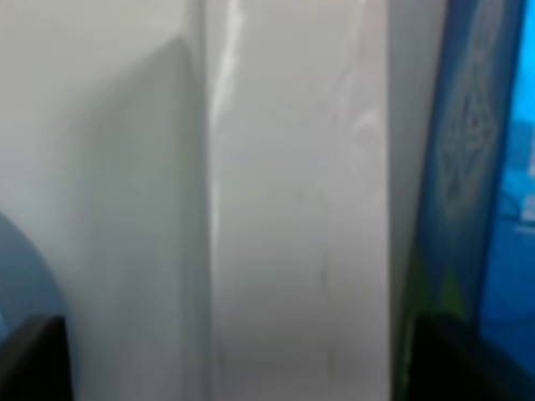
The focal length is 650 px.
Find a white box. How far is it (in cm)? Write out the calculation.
Pixel: (297, 208)
Edge pixels: (210, 196), (387, 196)
Size in pixels = 387 - 210 = 177 px
Real size ≈ 2.5 cm
Depth = focal length * real size / size in pixels = 650 * 2.5 / 177 = 9.2 cm
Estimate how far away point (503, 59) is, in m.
0.110
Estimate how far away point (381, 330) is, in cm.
9.5
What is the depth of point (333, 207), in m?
0.095
